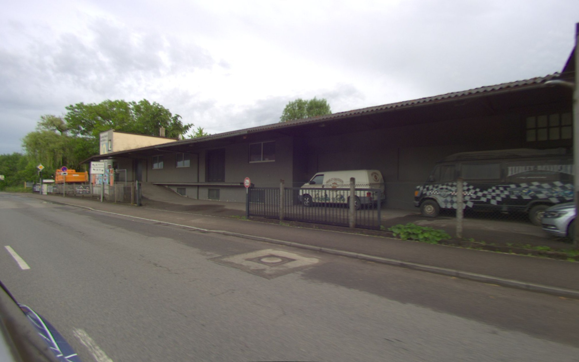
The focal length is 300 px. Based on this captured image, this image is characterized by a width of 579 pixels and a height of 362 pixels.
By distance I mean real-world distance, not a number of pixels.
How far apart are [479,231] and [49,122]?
204 feet

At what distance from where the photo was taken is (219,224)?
12.2m

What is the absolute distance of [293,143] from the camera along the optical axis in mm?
17826

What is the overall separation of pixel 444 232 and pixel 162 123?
45.9 meters

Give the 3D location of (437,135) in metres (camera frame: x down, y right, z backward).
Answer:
(-1.96, 6.98, -13.77)

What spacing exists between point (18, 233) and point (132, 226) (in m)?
3.57

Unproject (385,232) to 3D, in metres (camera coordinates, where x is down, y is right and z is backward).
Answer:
(1.49, 2.97, -8.87)

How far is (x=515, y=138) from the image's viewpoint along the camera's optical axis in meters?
11.8

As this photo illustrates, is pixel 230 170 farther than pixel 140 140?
No

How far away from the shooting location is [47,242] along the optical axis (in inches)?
321

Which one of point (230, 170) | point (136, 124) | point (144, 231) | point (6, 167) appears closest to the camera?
point (144, 231)

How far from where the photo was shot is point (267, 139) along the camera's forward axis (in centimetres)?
1927

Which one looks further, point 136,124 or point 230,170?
point 136,124

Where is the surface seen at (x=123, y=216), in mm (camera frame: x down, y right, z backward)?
(1969, -9021, -16770)

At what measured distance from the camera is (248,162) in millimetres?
20511

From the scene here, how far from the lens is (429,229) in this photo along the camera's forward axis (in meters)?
7.94

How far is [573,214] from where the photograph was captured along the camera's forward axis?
6.87 m

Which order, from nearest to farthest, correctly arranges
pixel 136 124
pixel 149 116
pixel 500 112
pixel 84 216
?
pixel 500 112 → pixel 84 216 → pixel 149 116 → pixel 136 124

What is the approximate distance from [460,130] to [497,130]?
1.34 m

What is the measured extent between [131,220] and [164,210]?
3.98 meters

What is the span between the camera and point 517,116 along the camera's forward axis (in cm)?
1178

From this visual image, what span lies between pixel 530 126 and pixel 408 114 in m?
4.71
